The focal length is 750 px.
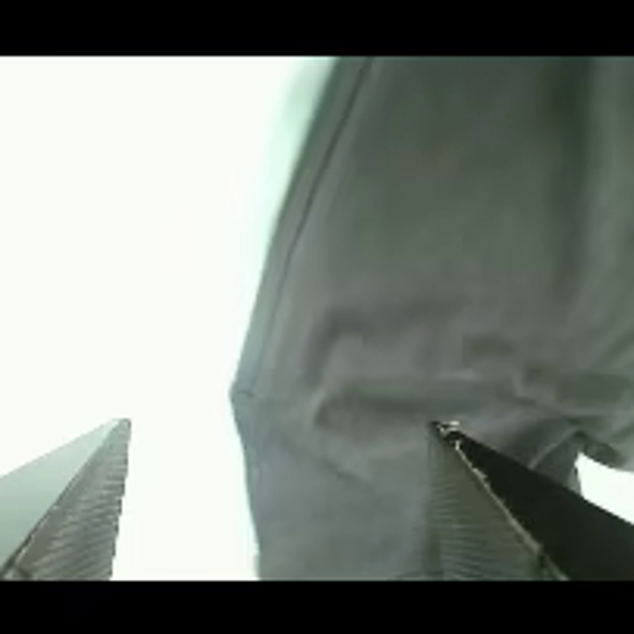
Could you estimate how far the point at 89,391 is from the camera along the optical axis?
20.4 centimetres

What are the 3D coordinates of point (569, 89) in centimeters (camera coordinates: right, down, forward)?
(7.1, -6.4, 21.3)

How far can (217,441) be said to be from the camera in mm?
246

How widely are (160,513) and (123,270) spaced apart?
108 mm

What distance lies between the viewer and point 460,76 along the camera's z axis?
19.3 centimetres

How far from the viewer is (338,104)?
0.602 ft

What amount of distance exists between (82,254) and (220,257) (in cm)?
3.6

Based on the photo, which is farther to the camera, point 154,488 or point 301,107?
point 154,488

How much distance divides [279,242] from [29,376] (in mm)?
74

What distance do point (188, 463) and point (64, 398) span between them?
0.193 ft

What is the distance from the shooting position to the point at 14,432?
0.200 metres

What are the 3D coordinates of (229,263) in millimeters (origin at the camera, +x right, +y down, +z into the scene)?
(-23, -14, 199)

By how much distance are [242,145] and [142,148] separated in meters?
0.024

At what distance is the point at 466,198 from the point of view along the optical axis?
0.226 metres

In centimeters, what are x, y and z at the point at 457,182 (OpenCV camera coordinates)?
(4.1, -3.9, 21.9)

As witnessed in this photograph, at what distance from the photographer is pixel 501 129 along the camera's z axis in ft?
0.696

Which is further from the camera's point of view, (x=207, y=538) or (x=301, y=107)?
(x=207, y=538)

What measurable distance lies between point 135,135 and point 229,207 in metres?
0.032

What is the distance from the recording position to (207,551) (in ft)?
0.944

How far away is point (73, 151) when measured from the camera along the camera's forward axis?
0.522 feet
